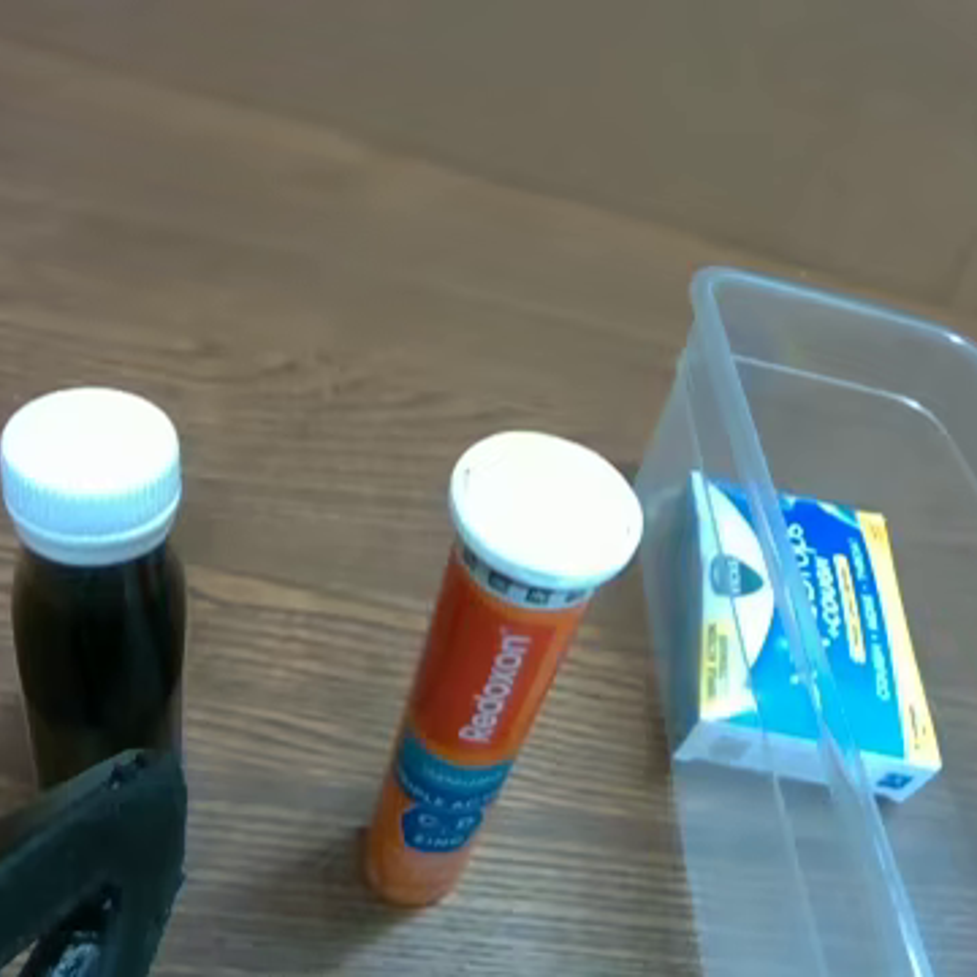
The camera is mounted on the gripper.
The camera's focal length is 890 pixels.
Left of the end effector or right of it, where's the dark bottle near (x=90, y=438)? Format: JSON
Answer: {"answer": "left"}
Does the TCP fall short of the container near (x=845, y=405) after 0.7 metres along its heading? Format: JSON
Answer: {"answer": false}
Tell me which way, left or right, the TCP should go for the container near (x=845, y=405). Format: JSON
Answer: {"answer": "right"}
